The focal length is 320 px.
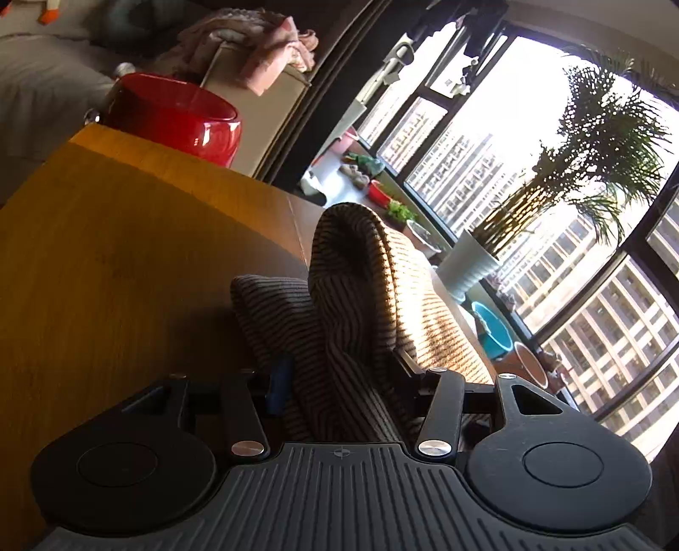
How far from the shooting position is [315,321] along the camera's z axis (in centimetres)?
15.3

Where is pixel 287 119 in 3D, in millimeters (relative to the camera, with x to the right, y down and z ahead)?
(-131, -394, 701)

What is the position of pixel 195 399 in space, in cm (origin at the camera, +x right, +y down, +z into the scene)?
(-4.5, 3.7, 8.7)

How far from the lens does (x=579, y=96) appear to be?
1.384 m

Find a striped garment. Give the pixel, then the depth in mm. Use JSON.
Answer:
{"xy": [360, 296], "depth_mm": 146}

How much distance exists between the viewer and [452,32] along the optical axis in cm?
251.4

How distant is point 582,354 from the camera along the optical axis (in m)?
1.517

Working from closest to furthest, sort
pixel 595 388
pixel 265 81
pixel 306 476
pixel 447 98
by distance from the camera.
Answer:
pixel 306 476, pixel 265 81, pixel 595 388, pixel 447 98

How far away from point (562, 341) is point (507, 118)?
5.941 feet

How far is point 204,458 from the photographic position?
56 millimetres

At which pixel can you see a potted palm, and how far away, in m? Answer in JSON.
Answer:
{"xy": [471, 262], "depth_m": 1.785}

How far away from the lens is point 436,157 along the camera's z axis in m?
2.748

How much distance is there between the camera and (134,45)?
0.698m

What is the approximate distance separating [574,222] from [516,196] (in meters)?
0.465

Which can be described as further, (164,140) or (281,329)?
(164,140)

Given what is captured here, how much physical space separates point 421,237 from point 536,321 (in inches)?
40.44

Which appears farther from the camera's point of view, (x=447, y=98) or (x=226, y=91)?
(x=447, y=98)

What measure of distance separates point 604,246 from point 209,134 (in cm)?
210.7

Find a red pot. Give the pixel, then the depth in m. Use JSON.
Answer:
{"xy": [178, 114], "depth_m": 0.330}

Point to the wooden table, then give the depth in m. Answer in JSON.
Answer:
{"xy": [106, 262], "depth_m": 0.161}

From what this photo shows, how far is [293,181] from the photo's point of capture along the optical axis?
144.4cm
